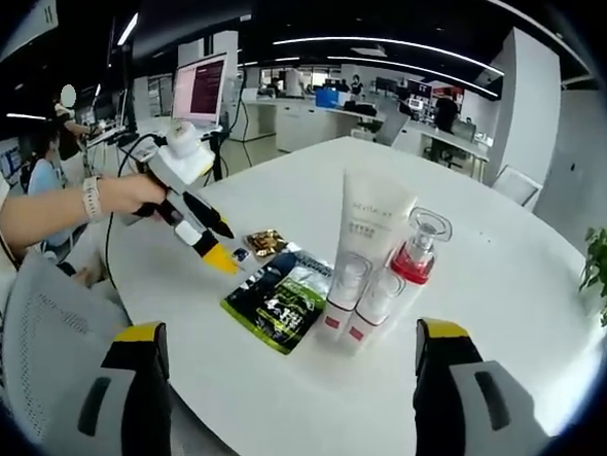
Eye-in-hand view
The red collar located at (418, 254) vs the gold sachet located at (264, 243): is the first one nearer the camera? (yes/no)
=> Yes.
The dark pouch located at (275, 303) vs the tall white tube located at (365, 239): is the first one nearer the camera? (yes/no)
=> No.
Pixel (338, 194) vs pixel (192, 154): is the first one nearer the camera? (yes/no)
=> No.
Pixel (347, 177) vs pixel (371, 70): is the first one nearer the camera? (yes/no)
=> Yes.
Pixel (358, 146) vs pixel (334, 44): is the first one nearer the camera? (yes/no)
=> Yes.
Give an estimate of the distance between the gold sachet located at (264, 243) and the red collar located at (418, 254). Use centimetres. Just the number.
=> 26.3
what depth is pixel (282, 299) at
Use centimetres. Just the number.
=> 27.7
